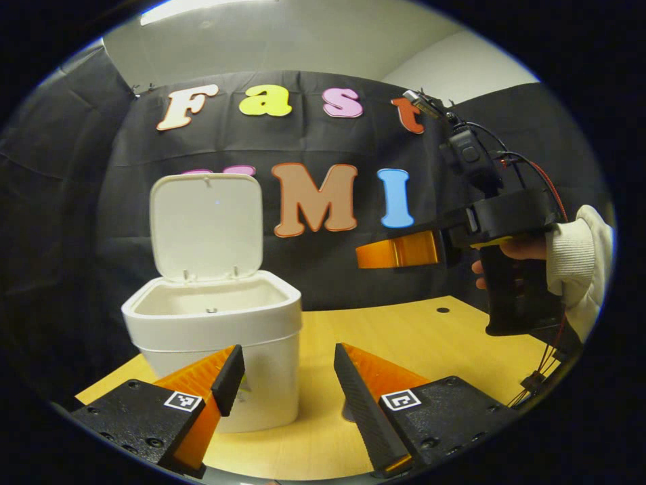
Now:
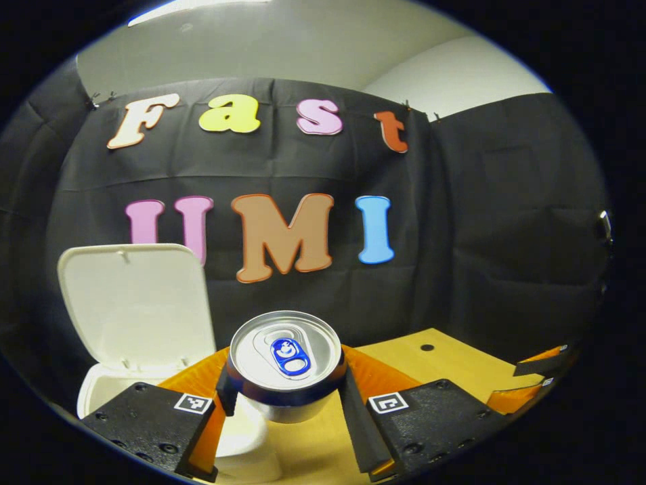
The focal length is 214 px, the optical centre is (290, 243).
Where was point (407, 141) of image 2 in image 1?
[423, 123]
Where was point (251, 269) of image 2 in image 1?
[287, 224]
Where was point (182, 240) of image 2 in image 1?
hidden
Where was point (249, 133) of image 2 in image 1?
[283, 116]
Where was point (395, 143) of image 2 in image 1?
[412, 125]
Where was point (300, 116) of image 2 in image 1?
[325, 102]
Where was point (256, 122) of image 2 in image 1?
[289, 108]
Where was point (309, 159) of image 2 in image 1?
[335, 137]
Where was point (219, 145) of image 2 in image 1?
[258, 126]
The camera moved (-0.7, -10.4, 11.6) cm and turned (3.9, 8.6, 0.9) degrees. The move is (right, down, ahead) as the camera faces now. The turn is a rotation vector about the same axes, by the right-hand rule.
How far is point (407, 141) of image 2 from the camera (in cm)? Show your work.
In image 1: (423, 123)
Lens distortion: too large to triangulate
Estimated depth ≈ 73.3 cm
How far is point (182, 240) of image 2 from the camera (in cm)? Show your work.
In image 1: hidden, so can't triangulate
Estimated depth ≈ 59.1 cm
